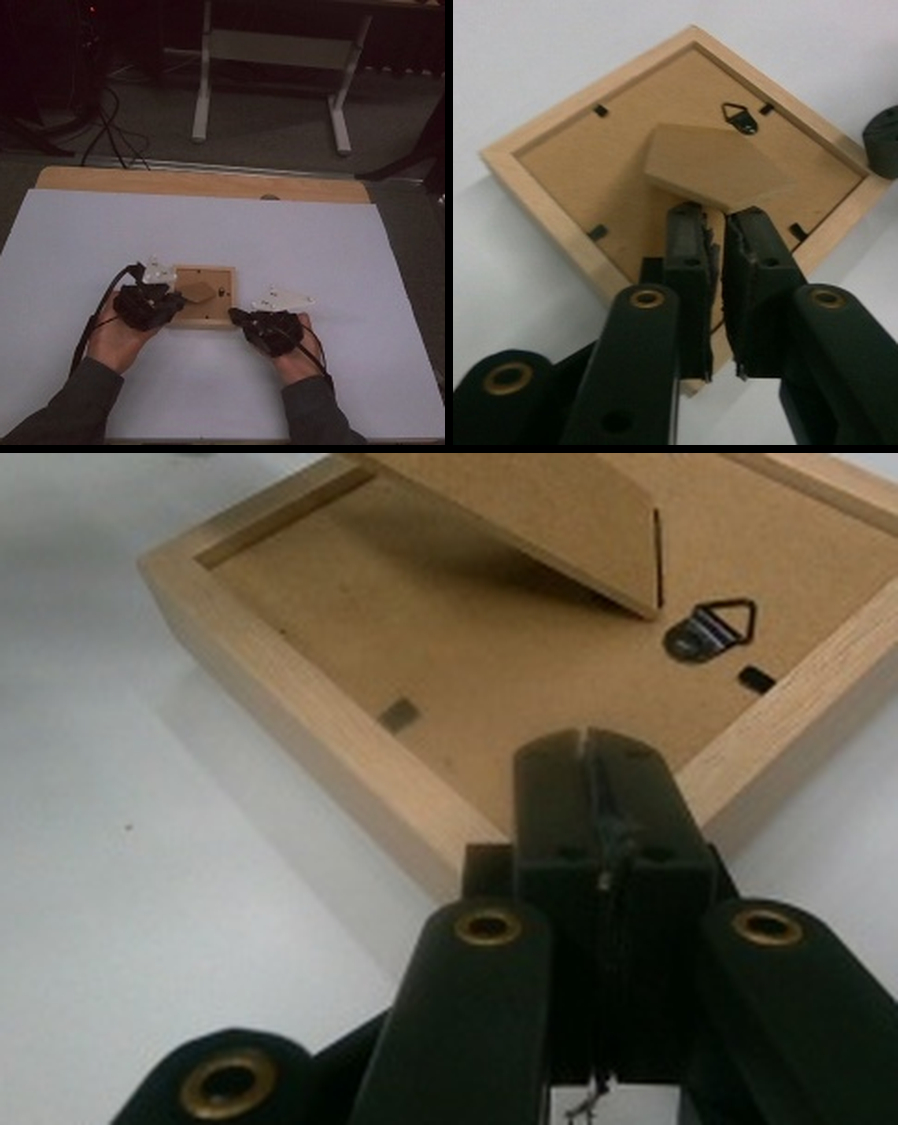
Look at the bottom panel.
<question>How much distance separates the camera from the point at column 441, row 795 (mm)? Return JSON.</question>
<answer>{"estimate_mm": 123}</answer>
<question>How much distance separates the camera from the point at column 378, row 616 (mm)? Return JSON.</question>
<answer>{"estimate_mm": 152}</answer>
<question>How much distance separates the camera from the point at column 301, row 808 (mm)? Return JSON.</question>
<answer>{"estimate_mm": 161}</answer>
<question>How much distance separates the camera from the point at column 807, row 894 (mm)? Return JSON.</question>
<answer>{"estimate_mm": 137}</answer>
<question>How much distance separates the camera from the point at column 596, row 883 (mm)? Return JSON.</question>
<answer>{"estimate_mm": 74}</answer>
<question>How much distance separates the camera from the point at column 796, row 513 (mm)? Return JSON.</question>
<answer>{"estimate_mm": 155}</answer>
